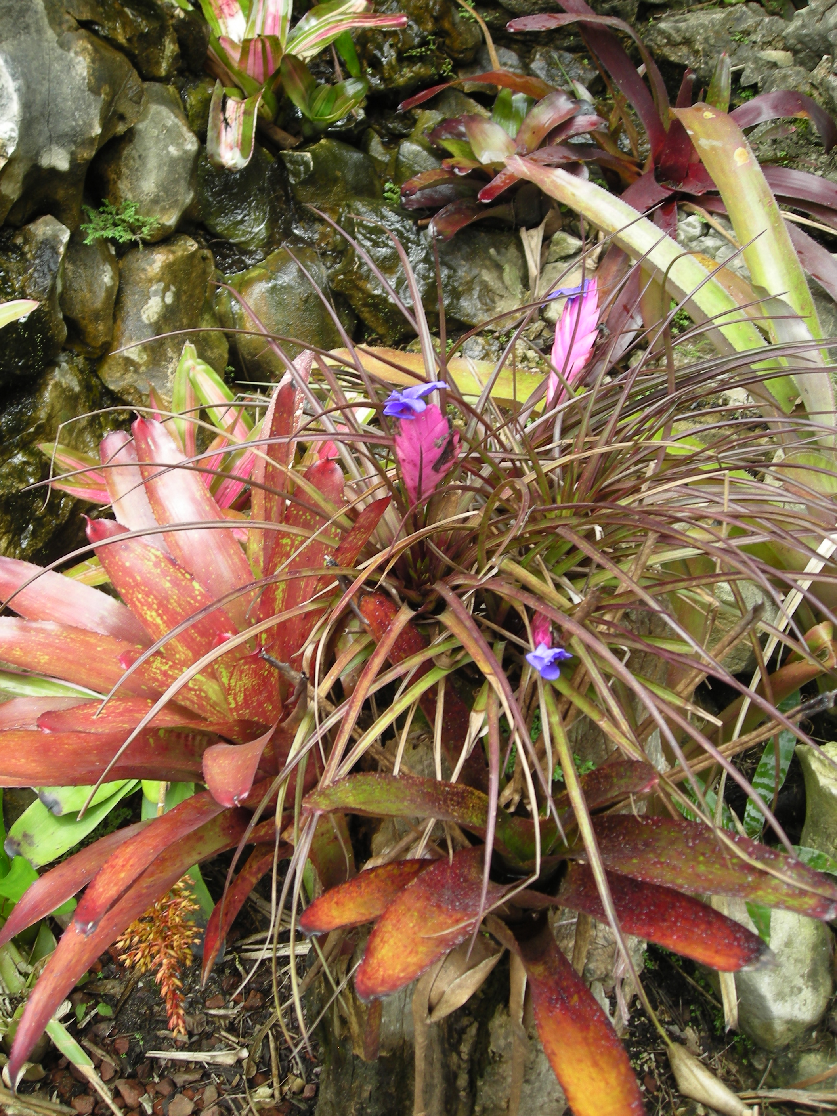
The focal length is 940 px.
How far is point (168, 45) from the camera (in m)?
1.191
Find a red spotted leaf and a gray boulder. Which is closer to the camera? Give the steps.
Red spotted leaf: at (114, 924), depth ≈ 59.9 cm
Gray boulder: at (159, 314), depth ≈ 115.7 cm
Compare the depths: 59.9 < 115.7
Answer: red spotted leaf
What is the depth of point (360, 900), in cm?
54.7
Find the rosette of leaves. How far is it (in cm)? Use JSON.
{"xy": [492, 145], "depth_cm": 124.0}
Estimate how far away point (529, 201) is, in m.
1.299
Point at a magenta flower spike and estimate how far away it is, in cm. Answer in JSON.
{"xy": [573, 336], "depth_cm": 68.9}
